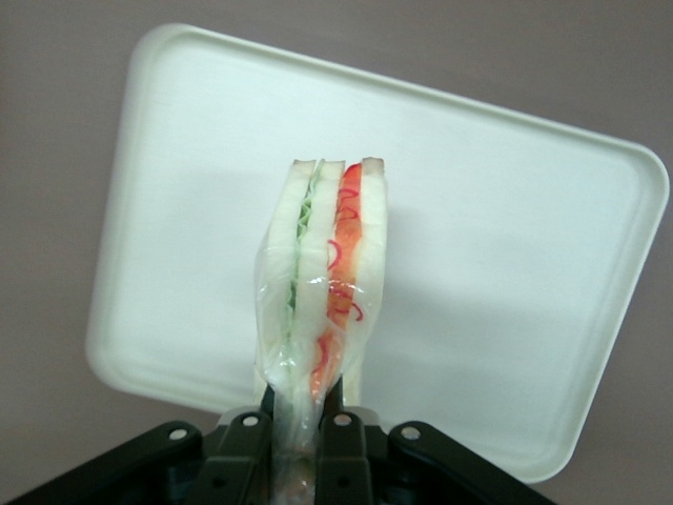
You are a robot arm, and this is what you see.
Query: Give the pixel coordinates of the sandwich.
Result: column 324, row 276
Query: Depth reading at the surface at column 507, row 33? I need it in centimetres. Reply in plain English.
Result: 27.6cm.
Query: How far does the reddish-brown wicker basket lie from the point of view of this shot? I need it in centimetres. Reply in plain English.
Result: The camera can't see the reddish-brown wicker basket from here.
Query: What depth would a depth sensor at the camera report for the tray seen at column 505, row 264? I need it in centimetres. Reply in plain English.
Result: Roughly 29.9cm.
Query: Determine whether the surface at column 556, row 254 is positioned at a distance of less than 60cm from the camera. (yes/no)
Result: Yes
